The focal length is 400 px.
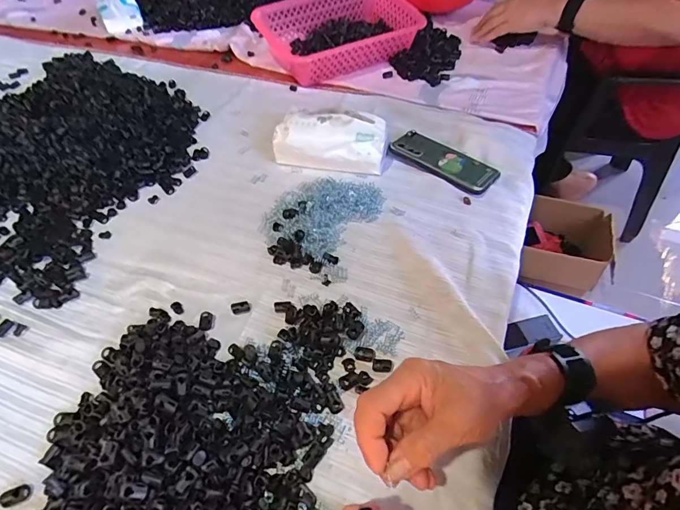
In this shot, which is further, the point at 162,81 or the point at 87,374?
the point at 162,81

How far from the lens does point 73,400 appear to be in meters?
0.408

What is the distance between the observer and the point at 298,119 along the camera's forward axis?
58.4 centimetres

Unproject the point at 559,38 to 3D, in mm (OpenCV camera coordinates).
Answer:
(456, -450, 838)

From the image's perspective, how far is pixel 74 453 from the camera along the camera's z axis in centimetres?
36.1

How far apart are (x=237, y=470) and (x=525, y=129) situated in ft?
2.159

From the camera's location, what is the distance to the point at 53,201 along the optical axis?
57.0 centimetres

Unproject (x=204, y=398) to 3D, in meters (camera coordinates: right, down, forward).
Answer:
(-0.130, 0.138, 0.386)

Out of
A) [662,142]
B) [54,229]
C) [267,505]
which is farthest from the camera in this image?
[662,142]

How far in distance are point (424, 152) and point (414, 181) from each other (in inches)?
2.20

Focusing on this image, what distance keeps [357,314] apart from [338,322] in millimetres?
26

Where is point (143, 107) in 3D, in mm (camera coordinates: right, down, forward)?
(-321, -241, 659)

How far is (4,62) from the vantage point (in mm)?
860

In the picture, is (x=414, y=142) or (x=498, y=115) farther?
(x=498, y=115)

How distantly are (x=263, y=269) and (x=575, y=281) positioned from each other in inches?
29.70

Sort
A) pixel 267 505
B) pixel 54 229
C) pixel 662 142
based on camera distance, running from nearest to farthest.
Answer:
pixel 267 505 < pixel 54 229 < pixel 662 142

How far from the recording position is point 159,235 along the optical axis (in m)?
0.544

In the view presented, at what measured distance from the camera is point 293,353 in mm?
417

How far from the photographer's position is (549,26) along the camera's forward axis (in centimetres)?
84.9

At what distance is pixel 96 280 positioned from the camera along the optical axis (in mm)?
498

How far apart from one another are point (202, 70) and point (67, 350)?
0.606 m

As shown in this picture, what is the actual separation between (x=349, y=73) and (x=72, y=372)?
0.666 m

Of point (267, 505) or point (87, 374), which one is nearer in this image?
point (267, 505)
